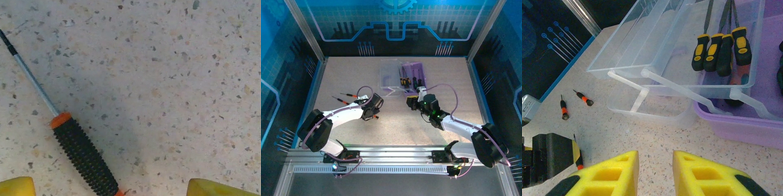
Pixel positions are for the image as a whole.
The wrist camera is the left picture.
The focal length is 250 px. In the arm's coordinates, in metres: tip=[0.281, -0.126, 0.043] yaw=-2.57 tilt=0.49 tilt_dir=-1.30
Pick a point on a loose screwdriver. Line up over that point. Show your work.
Loose screwdriver: at (85, 160)
Going straight down, the gripper lands at: (102, 173)
Error right in the image ≈ -0.008 m
Error up in the image ≈ 0.006 m
Image right, in the arm's axes = (cos(yaw), sin(yaw)) = (cos(-2.57), sin(-2.57)) = (-0.841, -0.541)
Image up, in the arm's axes = (-sin(yaw), cos(yaw)) = (0.541, -0.841)
Move = error right × image right + error up × image up = -0.008 × (-0.841, -0.541) + 0.006 × (0.541, -0.841) = (0.010, -0.001) m
Target = tip + move = (0.281, -0.126) + (0.010, -0.001) = (0.291, -0.127) m
Length of the move = √(0.010² + (-0.001)²) = 0.010 m
Lined up to begin with (within 0.02 m)? 0.010 < 0.02, so yes
